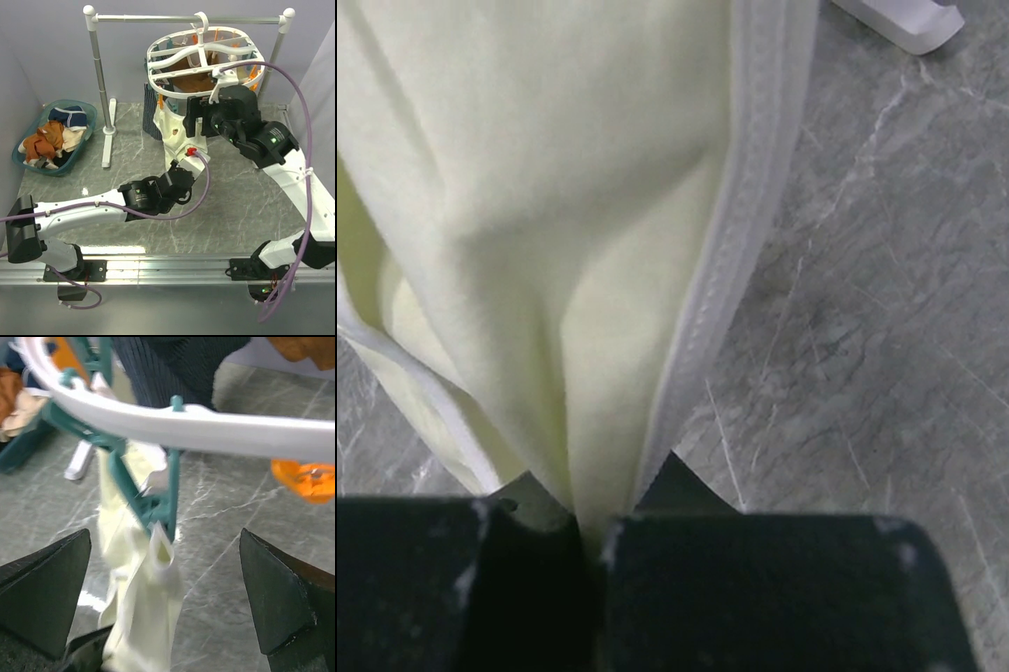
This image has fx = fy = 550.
pixel (943,64) or pixel (724,468) farther away: pixel (943,64)
pixel (822,411) range from camera: 14 inches
depth reading for pixel (972,463): 13 inches
depth reading for pixel (933,87): 16 inches
